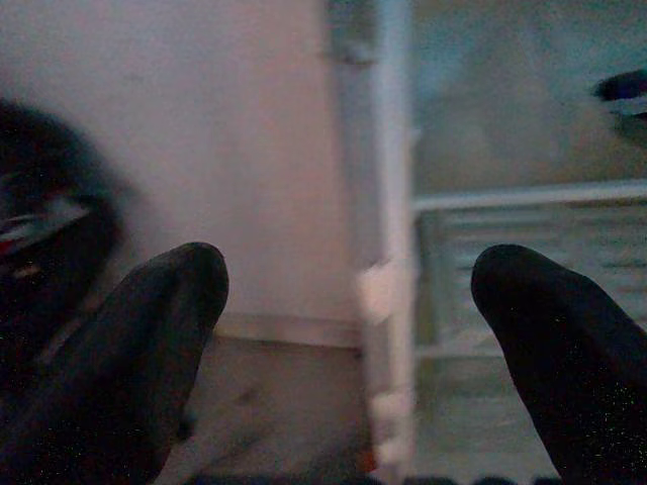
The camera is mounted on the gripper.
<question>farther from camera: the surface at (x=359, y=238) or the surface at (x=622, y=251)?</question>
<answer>the surface at (x=622, y=251)</answer>
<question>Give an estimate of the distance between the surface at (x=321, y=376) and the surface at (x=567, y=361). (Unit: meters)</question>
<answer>0.834 m</answer>
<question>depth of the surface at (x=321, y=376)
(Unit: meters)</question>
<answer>0.858 m</answer>
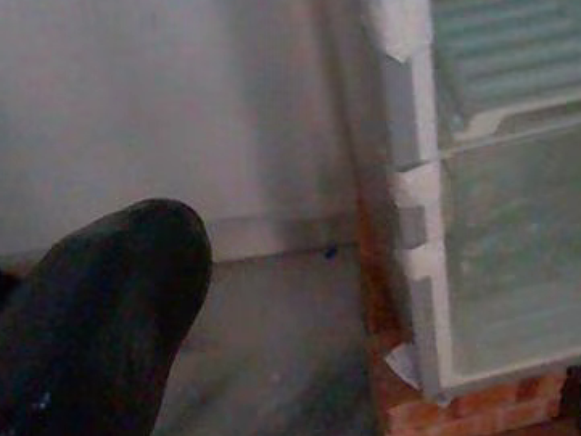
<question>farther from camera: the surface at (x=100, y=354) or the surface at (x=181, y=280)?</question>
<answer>the surface at (x=181, y=280)</answer>
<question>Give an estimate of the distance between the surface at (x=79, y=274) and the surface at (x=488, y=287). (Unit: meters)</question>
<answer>0.630 m</answer>
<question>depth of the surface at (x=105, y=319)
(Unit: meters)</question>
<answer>0.072 m</answer>
